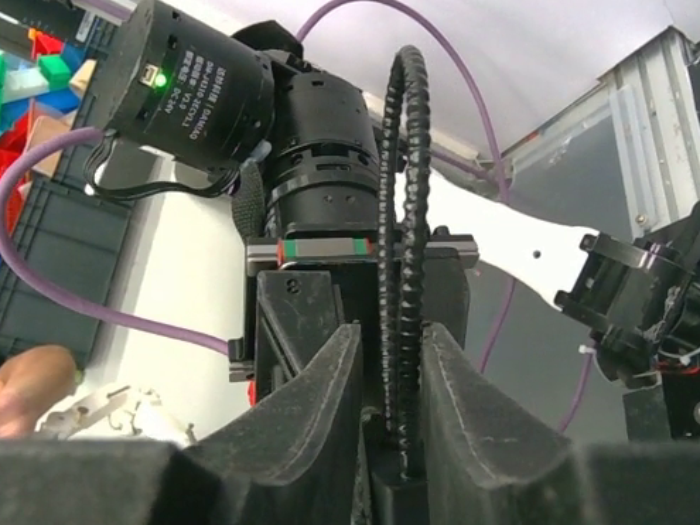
Guess how far the spot at x=286, y=146 is from the lens. -> 10.1 inches
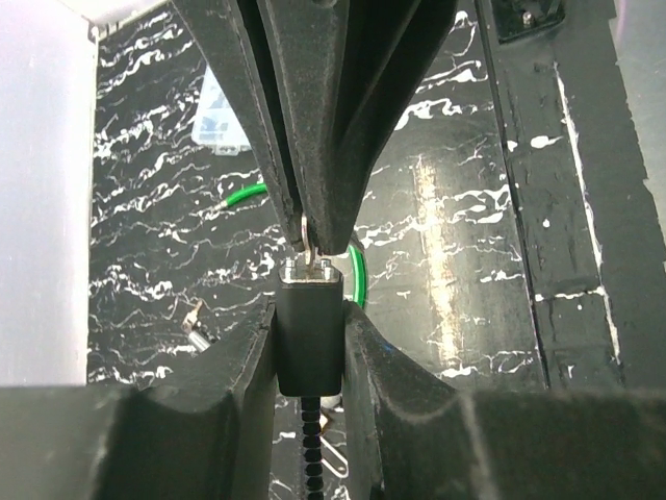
Guess how far the spot at x=48, y=296 is from the lens. -> 29.1 inches
